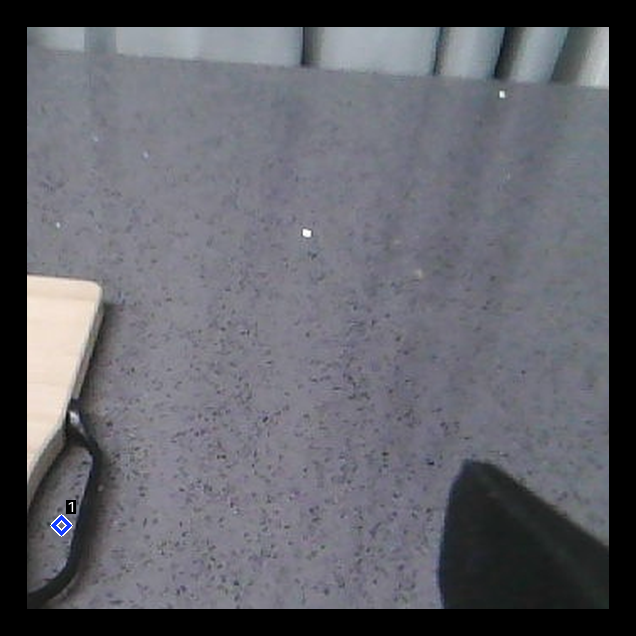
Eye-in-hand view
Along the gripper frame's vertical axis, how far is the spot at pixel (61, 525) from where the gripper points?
Down by 135 millimetres.
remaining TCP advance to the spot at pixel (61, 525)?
~186 millimetres.
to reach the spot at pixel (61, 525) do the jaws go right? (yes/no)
No.
